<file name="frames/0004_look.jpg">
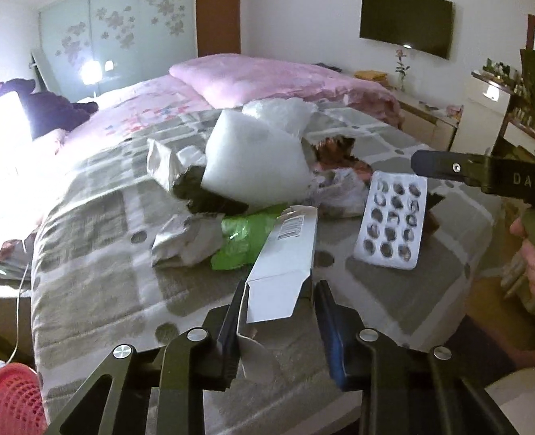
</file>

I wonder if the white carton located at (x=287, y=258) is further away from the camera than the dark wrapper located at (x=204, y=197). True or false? false
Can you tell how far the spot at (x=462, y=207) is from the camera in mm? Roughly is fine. 249 millimetres
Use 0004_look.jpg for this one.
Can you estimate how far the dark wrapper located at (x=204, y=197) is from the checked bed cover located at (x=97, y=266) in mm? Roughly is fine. 114 millimetres
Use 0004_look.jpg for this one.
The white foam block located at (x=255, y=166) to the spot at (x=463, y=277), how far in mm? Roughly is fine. 216 millimetres
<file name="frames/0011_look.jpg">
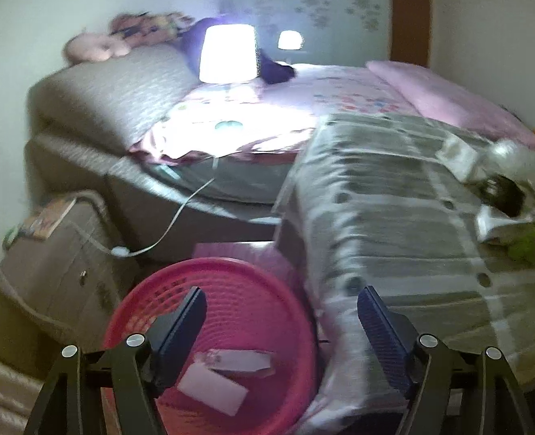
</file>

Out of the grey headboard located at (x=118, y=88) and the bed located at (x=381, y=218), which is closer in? the bed
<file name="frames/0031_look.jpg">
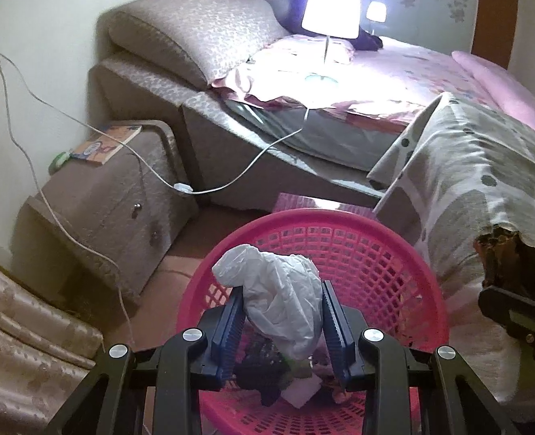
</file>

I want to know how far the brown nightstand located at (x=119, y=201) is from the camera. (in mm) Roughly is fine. 608 millimetres
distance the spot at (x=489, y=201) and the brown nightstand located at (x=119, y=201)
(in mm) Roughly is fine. 755 millimetres
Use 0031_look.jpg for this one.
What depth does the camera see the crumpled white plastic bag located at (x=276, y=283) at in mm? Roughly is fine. 103 millimetres
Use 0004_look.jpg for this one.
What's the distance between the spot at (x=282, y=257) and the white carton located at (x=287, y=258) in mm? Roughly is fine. 3 millimetres
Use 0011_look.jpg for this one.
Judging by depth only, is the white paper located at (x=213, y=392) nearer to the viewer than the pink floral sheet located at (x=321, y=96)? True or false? true
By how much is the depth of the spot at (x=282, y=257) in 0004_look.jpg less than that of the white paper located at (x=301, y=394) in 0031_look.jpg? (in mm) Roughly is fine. 98 millimetres
